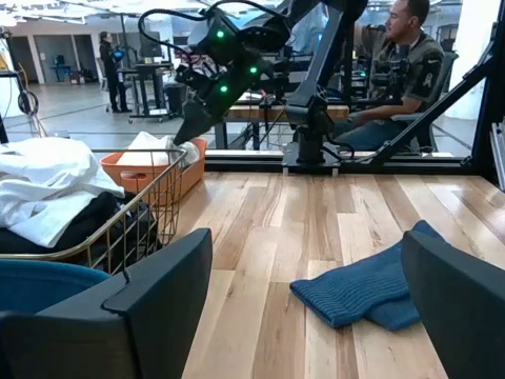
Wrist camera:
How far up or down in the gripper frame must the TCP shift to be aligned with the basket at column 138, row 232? You'd move 11.2 centimetres down.
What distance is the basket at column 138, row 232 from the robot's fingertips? Estimated at 30.9 centimetres.
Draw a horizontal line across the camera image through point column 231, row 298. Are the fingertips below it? No.
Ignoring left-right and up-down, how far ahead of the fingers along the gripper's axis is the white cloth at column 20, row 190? Around 17.4 centimetres forward.
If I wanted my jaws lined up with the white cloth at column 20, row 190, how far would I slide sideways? Best guess: 23.0 centimetres to the left.
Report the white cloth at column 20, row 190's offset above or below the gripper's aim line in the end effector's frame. Move 4.1 centimetres down.
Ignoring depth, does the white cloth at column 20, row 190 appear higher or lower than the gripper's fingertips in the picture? In the picture, the white cloth at column 20, row 190 appears higher than the gripper's fingertips.
